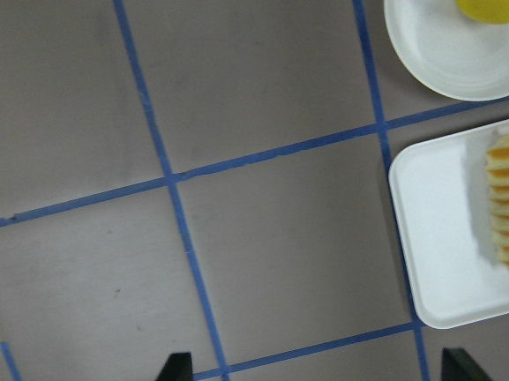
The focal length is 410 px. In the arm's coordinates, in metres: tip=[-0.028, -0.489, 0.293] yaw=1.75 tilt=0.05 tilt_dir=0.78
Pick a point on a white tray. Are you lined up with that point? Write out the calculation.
White tray: at (460, 282)
Spot straight below the gripper: (288, 222)
Error right in the picture: about 0.201 m
Error up in the picture: about -0.078 m
Picture right, in the arm's axes = (cos(yaw), sin(yaw)) = (cos(1.75), sin(1.75)) = (-0.178, 0.984)
Picture up, in the arm's axes = (-sin(yaw), cos(yaw)) = (-0.984, -0.178)
Move = error right * picture right + error up * picture up = 0.201 * (-0.178, 0.984) + (-0.078) * (-0.984, -0.178) = (0.041, 0.212) m
Target = tip + move = (-0.028, -0.489) + (0.041, 0.212) = (0.013, -0.277) m
Distance to move = sqrt(0.041^2 + 0.212^2) = 0.216 m
Lined up (within 0.02 m)? 0.216 >= 0.02, so no
